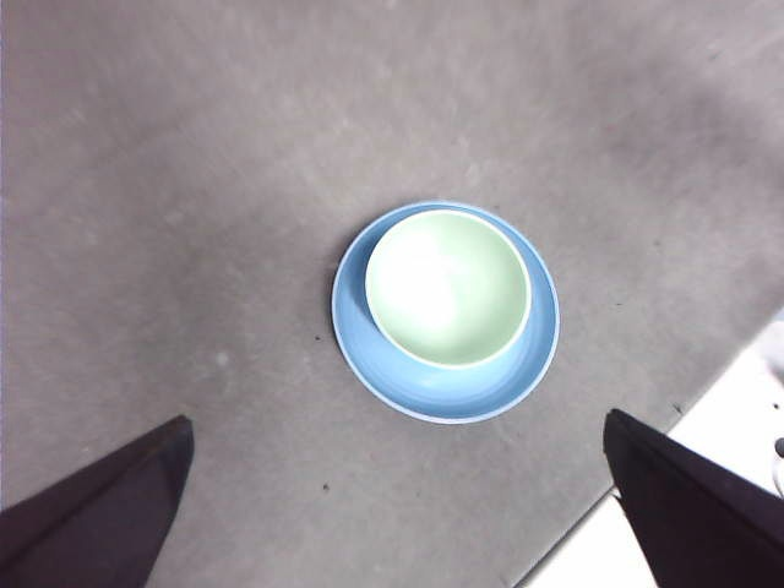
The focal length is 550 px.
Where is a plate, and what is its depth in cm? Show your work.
Location: (478, 392)
Edge pixels: (331, 312), (557, 312)
Size in pixels = 557 − 331 = 226 px
Actual size ≈ 19.9 cm
Depth = focal length × actual size / size in pixels = 550 × 19.9 / 226 = 48.4 cm
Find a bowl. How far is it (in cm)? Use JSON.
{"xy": [450, 288], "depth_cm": 50.1}
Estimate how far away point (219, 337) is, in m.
0.472
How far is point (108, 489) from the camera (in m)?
0.092
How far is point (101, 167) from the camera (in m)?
0.508
